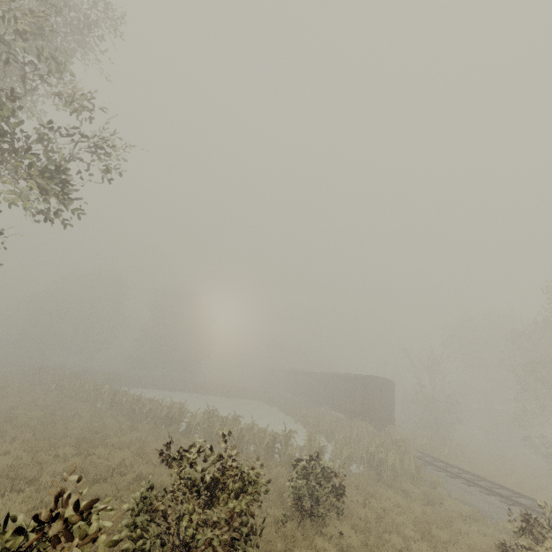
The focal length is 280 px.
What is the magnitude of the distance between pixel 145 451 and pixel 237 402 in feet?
100

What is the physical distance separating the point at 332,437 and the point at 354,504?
12.8 meters

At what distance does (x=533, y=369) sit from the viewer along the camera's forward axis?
2081cm

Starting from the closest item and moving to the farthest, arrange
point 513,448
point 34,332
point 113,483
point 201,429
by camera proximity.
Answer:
point 113,483
point 201,429
point 513,448
point 34,332

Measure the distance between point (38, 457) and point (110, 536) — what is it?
6.12m

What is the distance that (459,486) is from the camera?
47.5 feet

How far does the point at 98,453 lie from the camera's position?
12057 millimetres

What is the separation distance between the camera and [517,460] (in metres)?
25.1

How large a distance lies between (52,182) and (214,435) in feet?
51.8

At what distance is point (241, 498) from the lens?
5.56m

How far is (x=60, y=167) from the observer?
19.8 feet

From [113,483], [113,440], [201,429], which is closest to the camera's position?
[113,483]

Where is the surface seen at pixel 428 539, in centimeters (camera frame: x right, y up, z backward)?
(479, -831, -902)

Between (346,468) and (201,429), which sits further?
(201,429)

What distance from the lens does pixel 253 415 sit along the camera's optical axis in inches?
1318

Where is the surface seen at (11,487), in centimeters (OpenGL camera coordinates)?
(-819, -654, -875)

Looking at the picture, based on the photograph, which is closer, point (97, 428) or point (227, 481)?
point (227, 481)

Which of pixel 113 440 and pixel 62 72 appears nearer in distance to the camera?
pixel 62 72

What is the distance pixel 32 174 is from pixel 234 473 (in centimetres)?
717
